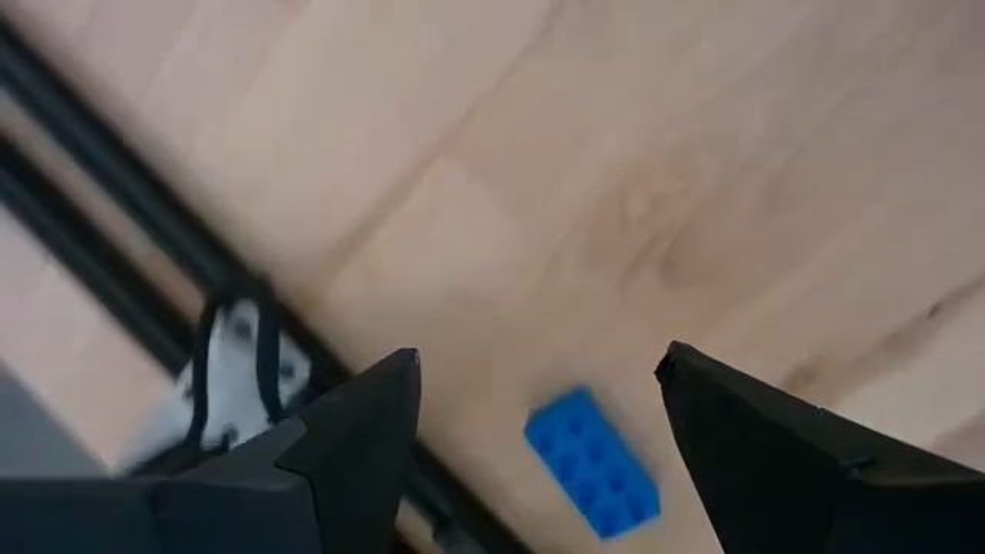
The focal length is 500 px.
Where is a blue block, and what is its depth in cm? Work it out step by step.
Position in the image: (573, 437)
Endpoints: (549, 403), (636, 525)
Size in pixels = sqrt((636 - 549)**2 + (525 - 403)**2) = 150 px
Physical size ~ 6.6 cm
Distance = focal length * physical size / size in pixels = 500 * 6.6 / 150 = 22.0 cm
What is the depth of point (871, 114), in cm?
18.8
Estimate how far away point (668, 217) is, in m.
0.211
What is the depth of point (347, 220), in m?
0.241
